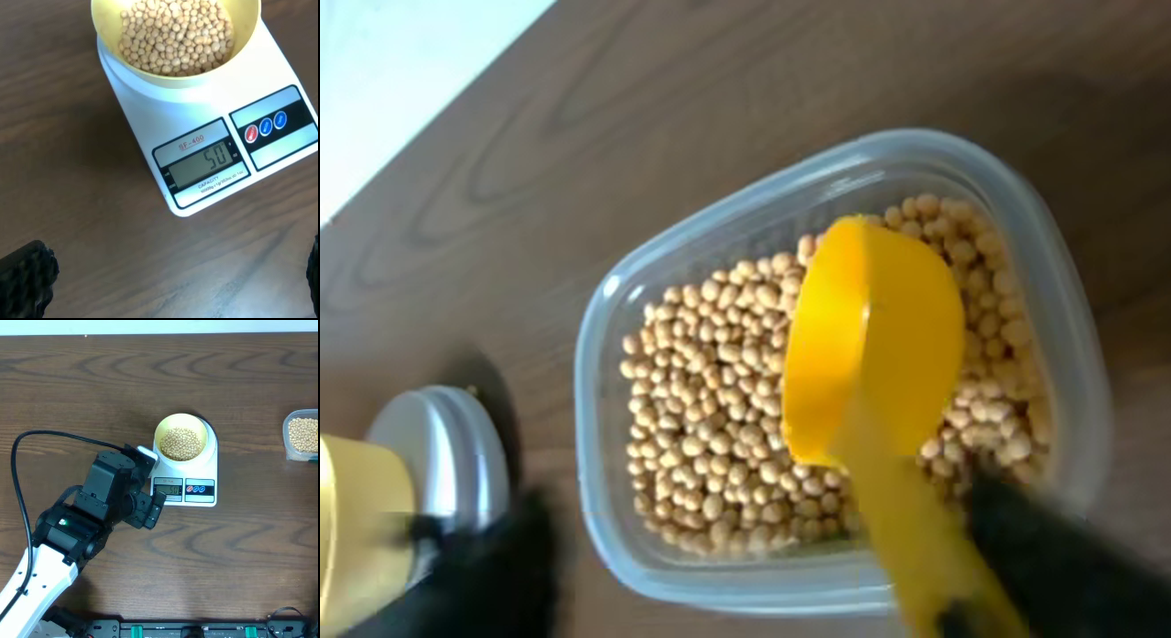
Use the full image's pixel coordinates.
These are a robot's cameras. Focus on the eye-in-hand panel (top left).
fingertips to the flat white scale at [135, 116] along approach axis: 17cm.
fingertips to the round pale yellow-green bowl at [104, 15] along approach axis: 17cm.
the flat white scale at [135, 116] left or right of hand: Left.
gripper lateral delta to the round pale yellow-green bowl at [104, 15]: Left 6cm.
